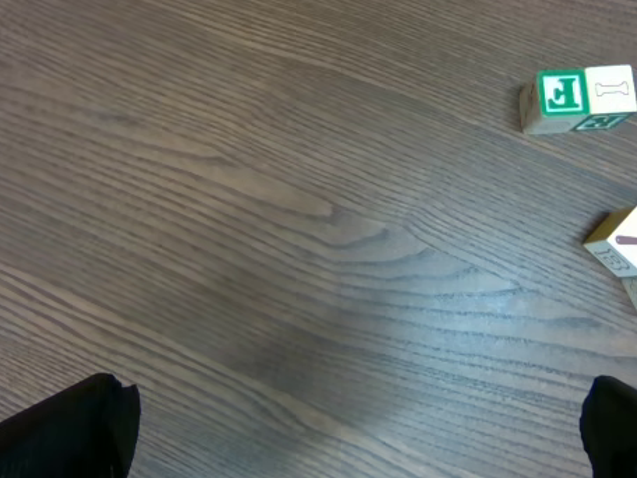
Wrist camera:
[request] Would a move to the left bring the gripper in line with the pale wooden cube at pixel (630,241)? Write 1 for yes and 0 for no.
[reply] 0
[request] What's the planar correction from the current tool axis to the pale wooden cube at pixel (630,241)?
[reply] 17.0cm right, 4.4cm down
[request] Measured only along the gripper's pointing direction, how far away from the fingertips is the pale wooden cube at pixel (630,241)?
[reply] About 16.8cm
